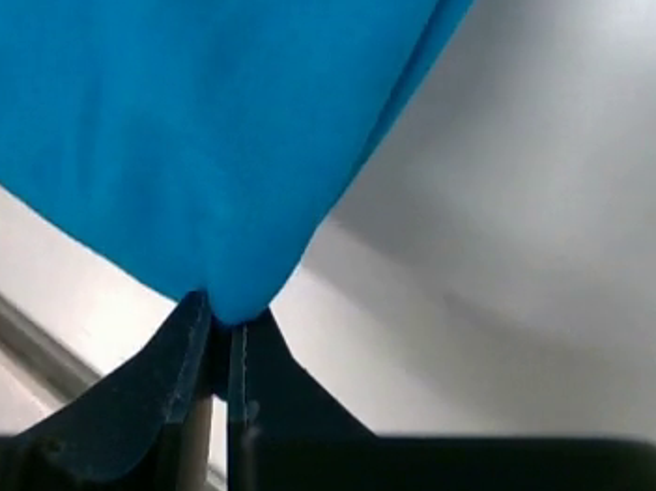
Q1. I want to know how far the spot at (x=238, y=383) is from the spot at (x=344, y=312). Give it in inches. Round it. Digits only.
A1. 5

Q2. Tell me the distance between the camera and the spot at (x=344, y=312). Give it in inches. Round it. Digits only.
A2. 9

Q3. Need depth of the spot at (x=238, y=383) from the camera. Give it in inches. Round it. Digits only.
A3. 4

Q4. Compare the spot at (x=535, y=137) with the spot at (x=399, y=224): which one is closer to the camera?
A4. spot at (x=535, y=137)

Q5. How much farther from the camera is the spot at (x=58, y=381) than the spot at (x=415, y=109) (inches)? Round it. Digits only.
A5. 6

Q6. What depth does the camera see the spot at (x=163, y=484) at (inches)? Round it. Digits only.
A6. 3

